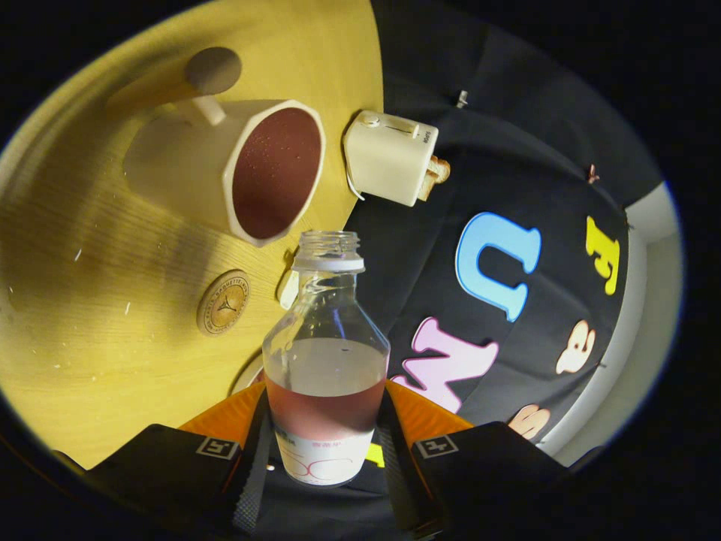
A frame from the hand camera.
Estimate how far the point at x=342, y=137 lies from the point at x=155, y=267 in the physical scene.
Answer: Around 38.9 cm
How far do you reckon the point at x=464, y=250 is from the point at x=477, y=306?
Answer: Around 19.0 cm
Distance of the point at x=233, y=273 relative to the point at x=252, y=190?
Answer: Around 13.9 cm
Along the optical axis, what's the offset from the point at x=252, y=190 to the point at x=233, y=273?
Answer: Around 10.9 cm
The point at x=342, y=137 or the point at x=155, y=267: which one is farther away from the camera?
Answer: The point at x=342, y=137
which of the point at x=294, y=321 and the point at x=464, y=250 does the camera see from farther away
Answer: The point at x=464, y=250
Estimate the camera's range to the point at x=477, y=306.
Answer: Around 65.7 cm
